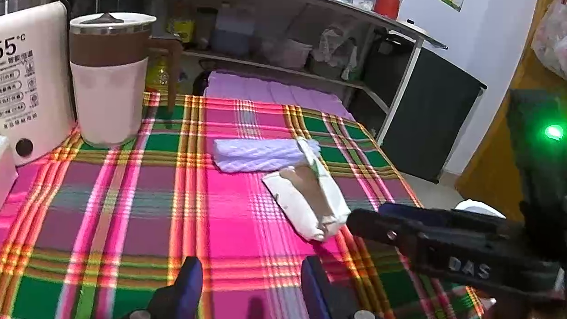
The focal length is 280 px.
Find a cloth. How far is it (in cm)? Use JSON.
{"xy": [232, 155], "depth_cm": 26.8}
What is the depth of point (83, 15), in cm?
64.3
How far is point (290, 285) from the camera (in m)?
0.197
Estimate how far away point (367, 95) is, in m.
1.111
